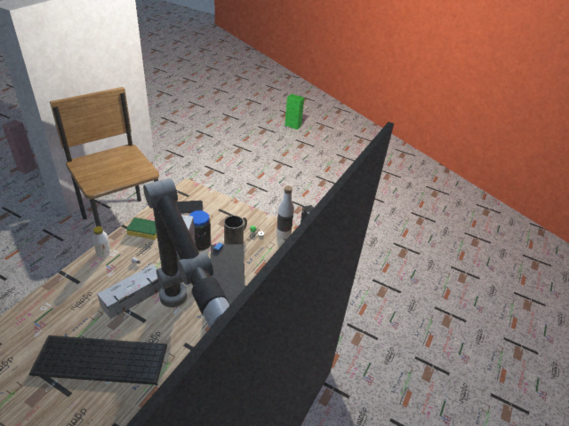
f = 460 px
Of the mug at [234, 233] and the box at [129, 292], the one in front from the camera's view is the box.
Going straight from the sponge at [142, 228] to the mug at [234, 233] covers 0.4 m.
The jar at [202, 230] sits 1.7 m from the camera.
